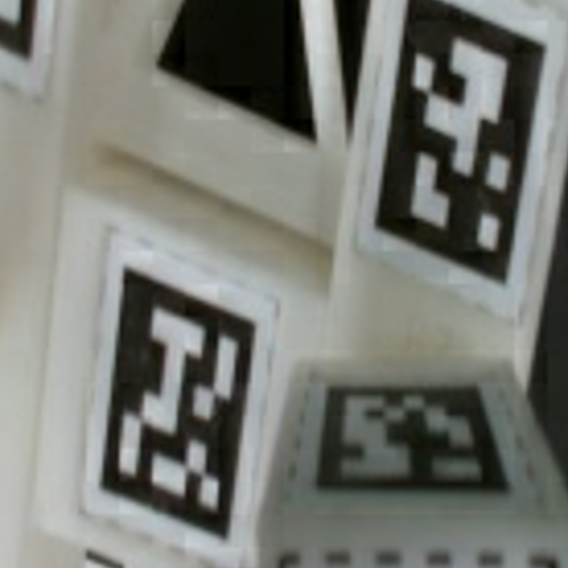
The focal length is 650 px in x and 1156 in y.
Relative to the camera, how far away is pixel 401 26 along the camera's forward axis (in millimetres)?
95

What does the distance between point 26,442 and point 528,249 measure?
0.08 m

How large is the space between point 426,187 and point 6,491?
0.07 m

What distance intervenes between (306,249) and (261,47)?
0.294 ft

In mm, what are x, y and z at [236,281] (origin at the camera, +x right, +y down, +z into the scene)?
(-7, 0, 103)

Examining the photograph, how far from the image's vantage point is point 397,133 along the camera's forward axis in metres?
0.10

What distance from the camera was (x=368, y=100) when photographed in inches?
3.81

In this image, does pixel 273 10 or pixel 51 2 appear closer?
pixel 51 2

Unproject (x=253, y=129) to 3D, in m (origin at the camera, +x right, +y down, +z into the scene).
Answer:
(-0.005, -0.015, 0.110)

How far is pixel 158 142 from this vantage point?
0.11 meters

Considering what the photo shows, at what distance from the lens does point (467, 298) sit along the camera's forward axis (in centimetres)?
9.7

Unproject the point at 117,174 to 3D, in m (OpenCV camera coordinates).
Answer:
(-0.026, -0.010, 0.108)

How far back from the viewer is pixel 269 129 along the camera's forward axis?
0.360 ft

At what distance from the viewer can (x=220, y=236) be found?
0.10 meters

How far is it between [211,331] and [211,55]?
9.7cm

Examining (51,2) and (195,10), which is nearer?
(51,2)

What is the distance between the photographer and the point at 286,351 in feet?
0.34

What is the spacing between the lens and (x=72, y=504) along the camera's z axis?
0.11 m

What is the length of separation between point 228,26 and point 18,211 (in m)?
0.10

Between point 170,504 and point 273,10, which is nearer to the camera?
point 170,504
